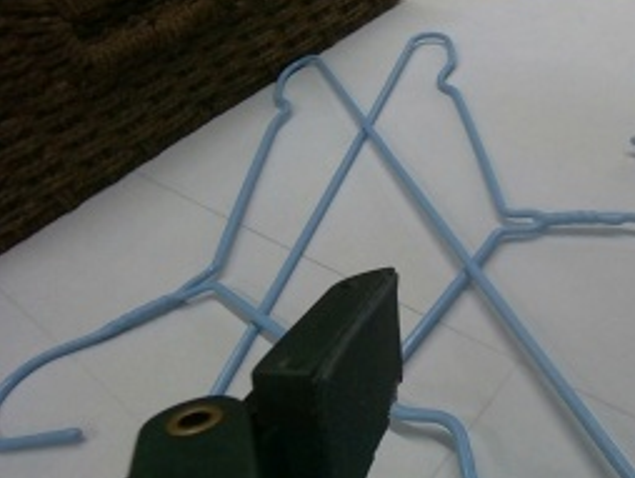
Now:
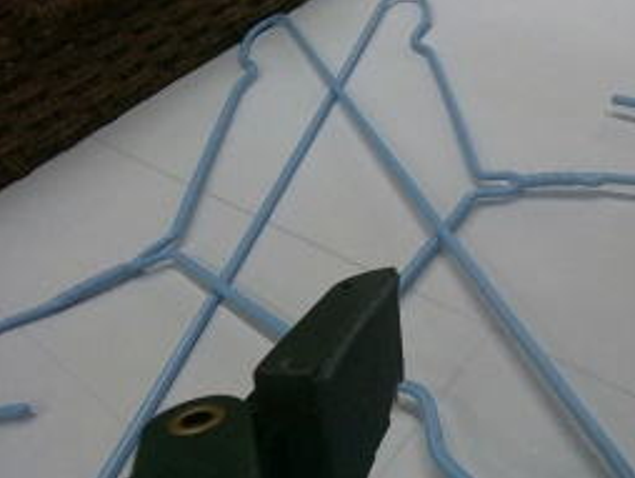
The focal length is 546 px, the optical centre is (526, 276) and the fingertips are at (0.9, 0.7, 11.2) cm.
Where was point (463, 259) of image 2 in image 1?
[491, 293]
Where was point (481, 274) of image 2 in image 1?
[508, 308]
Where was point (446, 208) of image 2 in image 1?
[473, 245]
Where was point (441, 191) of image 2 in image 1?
[468, 228]
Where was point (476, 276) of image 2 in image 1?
[503, 310]
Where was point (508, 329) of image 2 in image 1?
[535, 361]
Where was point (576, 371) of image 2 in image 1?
[600, 404]
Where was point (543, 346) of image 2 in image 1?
[568, 379]
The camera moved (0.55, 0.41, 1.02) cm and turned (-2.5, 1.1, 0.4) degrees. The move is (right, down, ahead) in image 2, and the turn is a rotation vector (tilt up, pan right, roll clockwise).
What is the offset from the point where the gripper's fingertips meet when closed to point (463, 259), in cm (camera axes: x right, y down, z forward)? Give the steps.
In image 1: (491, 293)
Lens distortion: small
Corrected for the turn = (491, 293) rotated by (2.5, -1.1, -0.4) degrees = (481, 269)
Shift in x = 481 − 463 = 18 px
Pixels from centre = 481 − 526 = -45 px
Depth = (focal length × move right − pixels from centre × move ahead) ÷ shift = (546 × 0.55 − (-45) × 1.02) ÷ 18 = (300.3 − (-45.9)) ÷ 18 = 346.2 ÷ 18 = 19.2 cm
Right of the camera = (x − centre x) × depth ÷ focal length = (463 − 526) × 19.2 ÷ 546 = -2.2 cm
Down from the camera = (y − centre y) × depth ÷ focal length = (259 − 276) × 19.2 ÷ 546 = -0.6 cm
Offset = (right, down, depth) − fingertips = (-2.2, -0.6, 19.2) − (0.9, 0.7, 11.2) = (-3.1, -1.3, 8.0) cm
If I closed now, would that point be between the fingertips? no
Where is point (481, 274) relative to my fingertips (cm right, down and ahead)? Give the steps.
In image 1: (508, 308)
Lens distortion: small
Corrected for the turn = (508, 308) rotated by (2.5, -1.1, -0.4) degrees = (498, 284)
Shift in x = 498 − 481 = 17 px
Pixels from centre = 498 − 526 = -28 px
Depth = (focal length × move right − pixels from centre × move ahead) ÷ shift = (546 × 0.55 − (-28) × 1.02) ÷ 17 = (300.3 − (-28.56)) ÷ 17 = 328.86 ÷ 17 = 19.3 cm
Right of the camera = (x − centre x) × depth ÷ focal length = (481 − 526) × 19.3 ÷ 546 = -1.6 cm
Down from the camera = (y − centre y) × depth ÷ focal length = (274 − 276) × 19.3 ÷ 546 = -0.1 cm
Offset = (right, down, depth) − fingertips = (-1.6, -0.1, 19.3) − (0.9, 0.7, 11.2) = (-2.5, -0.8, 8.1) cm
If I closed now, would that point be between the fingertips? no
